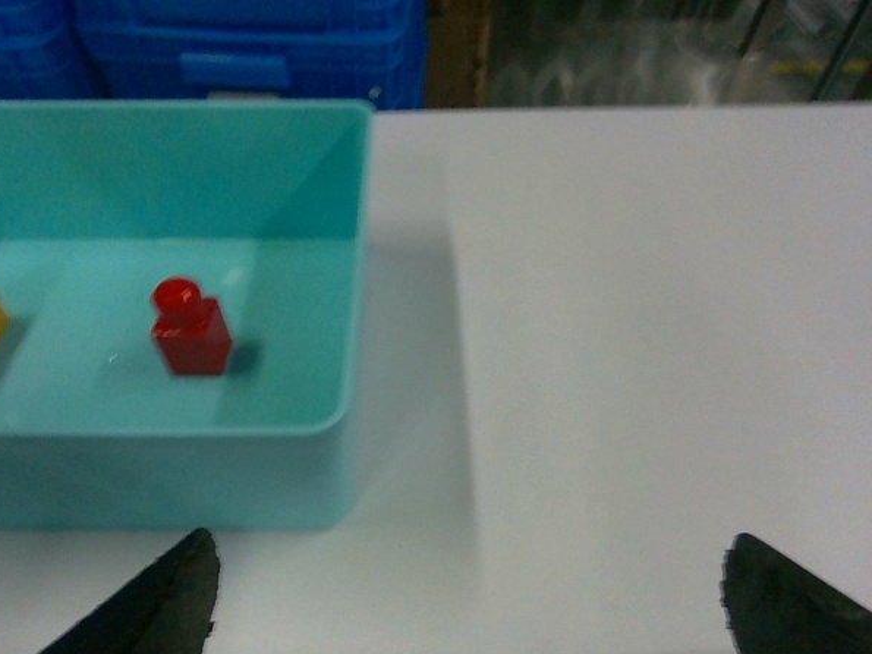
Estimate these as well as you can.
Query: Where does the small glossy red plastic block located at (189, 330) sit, left or right, with respect to the gripper?
Result: left
Query: Give the along-axis distance from the fingertip plane to the small glossy red plastic block located at (189, 330). Measure in centimeters. Number only.
Result: 20.1
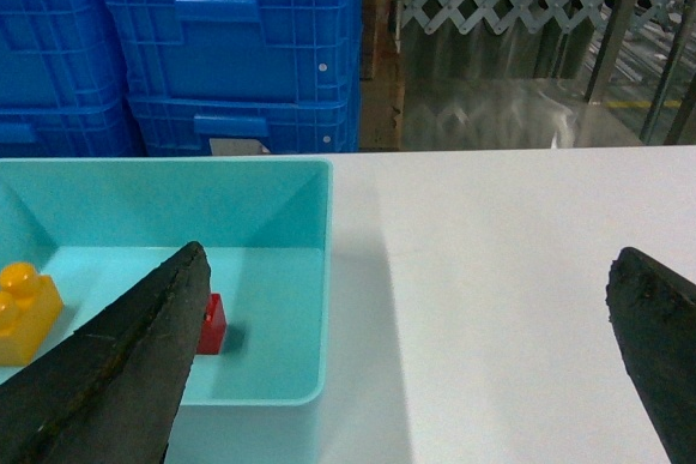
Query: Where does the small glossy red plastic block located at (215, 323) sit, left or right, with respect to the gripper?
Result: left
Query: Give the along-axis distance from the fingertip plane to the blue box located at (268, 385). Measure in centimeters. Number only.
Result: 15.1
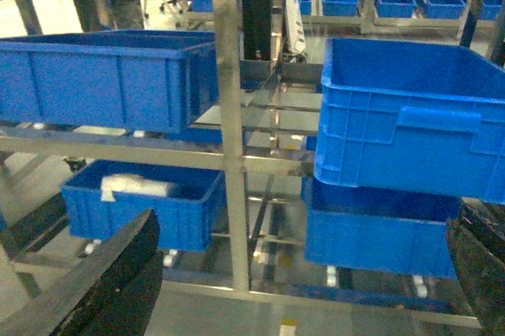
Query: Where does the blue box located at (424, 118) sit, left or right, with respect to the gripper?
Result: right
Query: Give the along-axis distance from the fingertip plane to the blue box located at (424, 118). Measure in centimeters. Number only.
Result: 34.4
